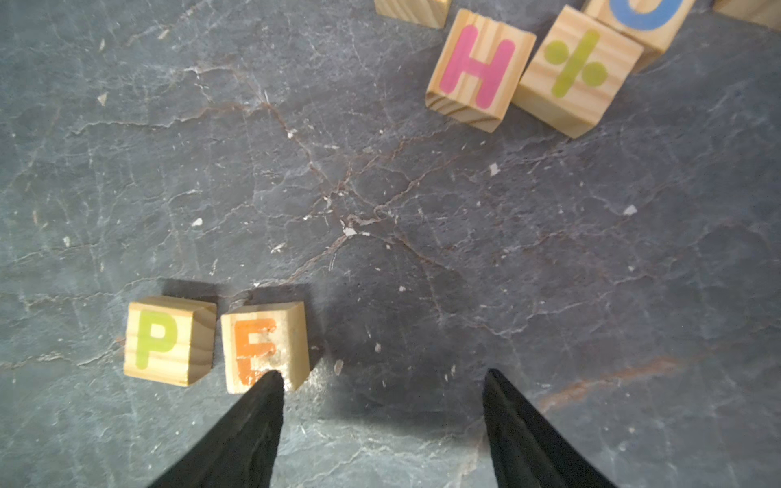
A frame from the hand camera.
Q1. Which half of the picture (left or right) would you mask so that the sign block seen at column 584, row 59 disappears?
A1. right

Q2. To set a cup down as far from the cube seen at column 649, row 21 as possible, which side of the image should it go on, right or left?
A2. left

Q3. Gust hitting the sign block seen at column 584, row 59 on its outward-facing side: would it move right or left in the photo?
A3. left

